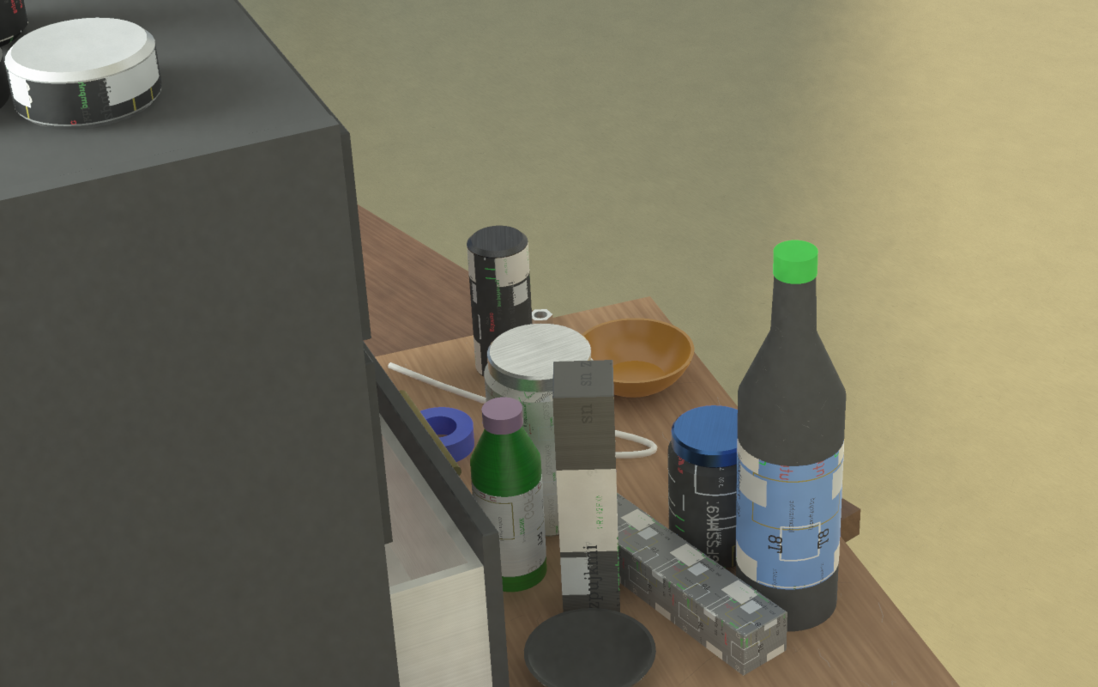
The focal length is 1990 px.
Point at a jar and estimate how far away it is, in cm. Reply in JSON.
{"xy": [704, 481], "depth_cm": 148.1}
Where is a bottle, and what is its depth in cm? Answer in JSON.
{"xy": [791, 452], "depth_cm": 138.2}
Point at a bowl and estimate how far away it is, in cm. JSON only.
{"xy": [589, 649], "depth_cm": 145.4}
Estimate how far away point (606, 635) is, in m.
1.459
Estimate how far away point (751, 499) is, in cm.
142.0
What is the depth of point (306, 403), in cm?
119.4
